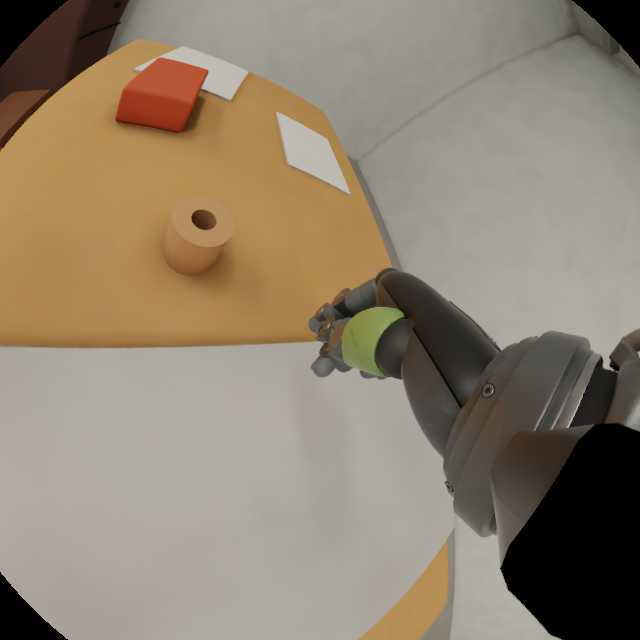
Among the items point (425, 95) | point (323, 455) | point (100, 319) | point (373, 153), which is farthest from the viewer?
point (373, 153)

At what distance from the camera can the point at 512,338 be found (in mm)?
1673

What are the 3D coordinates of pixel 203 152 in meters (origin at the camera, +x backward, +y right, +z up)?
(-0.312, -0.195, 0.281)

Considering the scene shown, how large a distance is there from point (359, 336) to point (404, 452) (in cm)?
37.8

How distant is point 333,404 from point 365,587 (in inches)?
12.83

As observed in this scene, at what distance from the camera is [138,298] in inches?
7.93

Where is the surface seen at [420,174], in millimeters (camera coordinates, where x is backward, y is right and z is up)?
(-2300, 1147, 1661)

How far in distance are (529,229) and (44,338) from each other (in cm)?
264.9

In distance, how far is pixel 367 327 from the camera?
96 mm

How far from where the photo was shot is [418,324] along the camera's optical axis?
0.081m

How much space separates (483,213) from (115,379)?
103.90 inches

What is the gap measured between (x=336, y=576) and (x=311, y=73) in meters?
3.167

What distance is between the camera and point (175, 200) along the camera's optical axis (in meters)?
0.259

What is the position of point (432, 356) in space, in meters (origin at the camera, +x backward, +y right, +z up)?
(-0.068, 0.034, -0.011)

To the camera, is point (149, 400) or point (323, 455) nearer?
point (149, 400)

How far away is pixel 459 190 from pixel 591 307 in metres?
1.697

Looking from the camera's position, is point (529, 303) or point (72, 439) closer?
point (72, 439)

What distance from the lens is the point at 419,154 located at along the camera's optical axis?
7.473 ft

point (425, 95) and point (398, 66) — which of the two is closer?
point (398, 66)

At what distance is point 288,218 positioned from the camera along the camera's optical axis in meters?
0.394

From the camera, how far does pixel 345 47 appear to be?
1.304m

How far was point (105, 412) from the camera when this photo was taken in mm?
139

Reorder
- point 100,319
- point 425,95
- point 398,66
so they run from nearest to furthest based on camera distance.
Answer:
point 100,319 < point 398,66 < point 425,95
